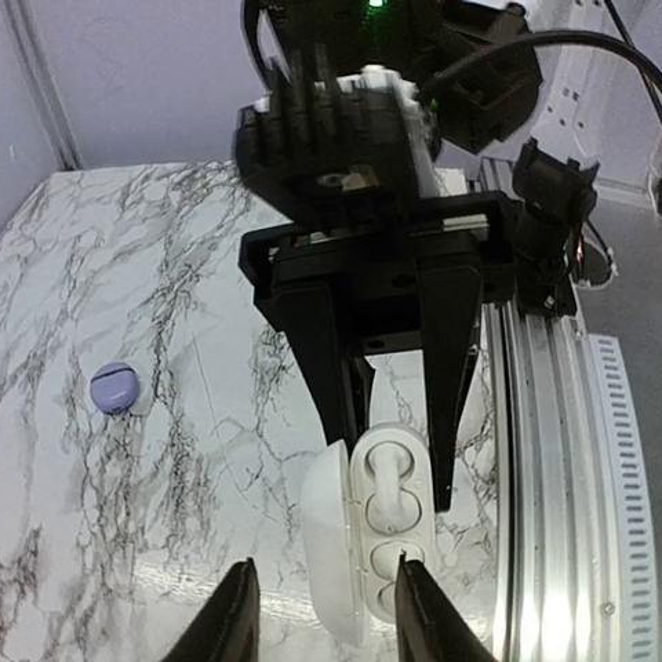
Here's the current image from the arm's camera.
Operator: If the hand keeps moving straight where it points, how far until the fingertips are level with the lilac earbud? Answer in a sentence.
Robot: The forward offset of the lilac earbud from the gripper's fingertips along the gripper's axis is 28.5cm.
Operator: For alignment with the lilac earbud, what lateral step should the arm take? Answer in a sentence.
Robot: To be in line with the lilac earbud, the fingertips should slide 19.6cm to the left.
